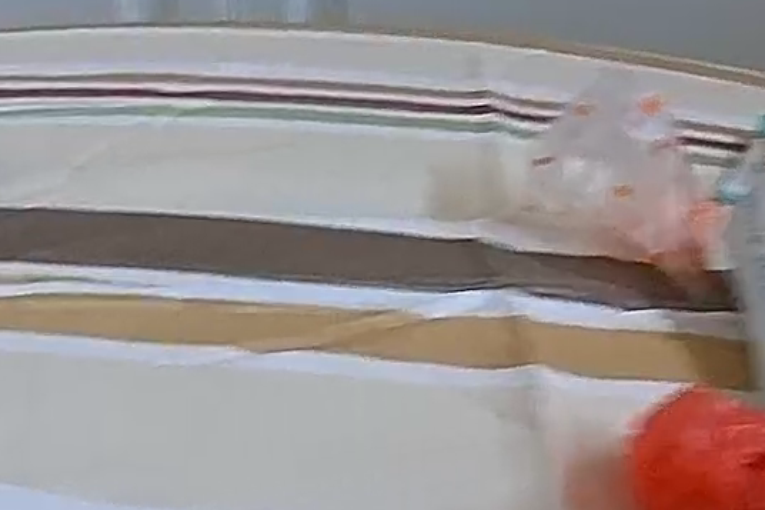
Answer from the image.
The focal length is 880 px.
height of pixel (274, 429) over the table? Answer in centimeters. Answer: 0.0 cm
